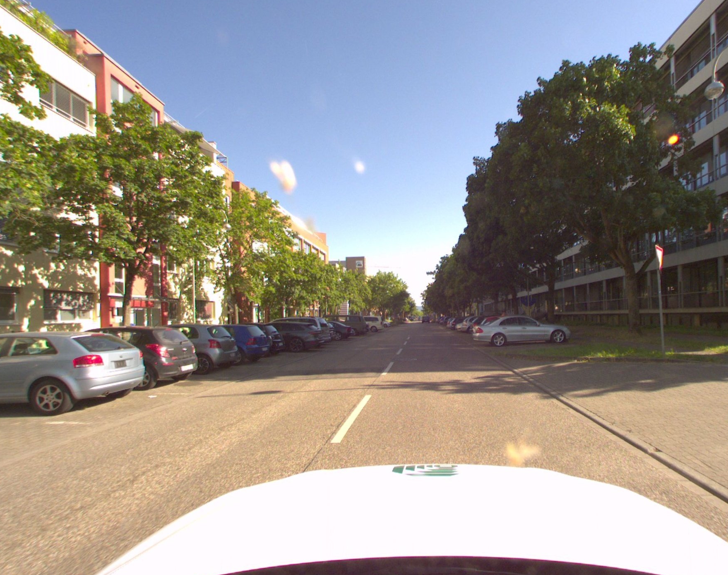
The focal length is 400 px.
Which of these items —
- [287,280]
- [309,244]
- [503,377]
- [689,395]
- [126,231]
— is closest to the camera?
[689,395]

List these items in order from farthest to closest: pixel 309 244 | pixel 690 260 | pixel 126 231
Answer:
pixel 309 244
pixel 690 260
pixel 126 231

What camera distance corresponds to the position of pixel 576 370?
9.32 metres

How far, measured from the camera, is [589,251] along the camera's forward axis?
22.3 metres

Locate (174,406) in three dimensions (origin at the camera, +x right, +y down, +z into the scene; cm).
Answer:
(-346, 223, 800)

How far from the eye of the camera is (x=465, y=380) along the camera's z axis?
30.6ft

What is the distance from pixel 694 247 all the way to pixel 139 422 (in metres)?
29.8

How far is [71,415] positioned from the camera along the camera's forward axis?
7633mm

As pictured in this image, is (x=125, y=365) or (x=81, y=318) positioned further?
(x=81, y=318)

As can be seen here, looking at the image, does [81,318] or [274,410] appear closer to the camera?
[274,410]

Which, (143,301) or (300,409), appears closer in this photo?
(300,409)

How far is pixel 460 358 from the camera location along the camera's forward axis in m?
14.1

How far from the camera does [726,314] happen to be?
21.6 m

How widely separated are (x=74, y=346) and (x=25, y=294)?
15.3m

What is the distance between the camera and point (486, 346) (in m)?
19.4

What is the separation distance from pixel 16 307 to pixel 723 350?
2706 cm

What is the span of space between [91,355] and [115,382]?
25.9 inches

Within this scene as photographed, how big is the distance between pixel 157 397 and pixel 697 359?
1257cm

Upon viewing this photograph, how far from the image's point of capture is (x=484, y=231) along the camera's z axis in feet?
82.0

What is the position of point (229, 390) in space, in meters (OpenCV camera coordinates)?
(-3.00, 2.36, 9.63)

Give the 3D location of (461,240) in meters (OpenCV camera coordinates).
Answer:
(7.70, -3.57, 30.51)

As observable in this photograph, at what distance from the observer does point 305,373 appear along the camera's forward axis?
11972 millimetres

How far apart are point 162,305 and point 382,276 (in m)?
52.4
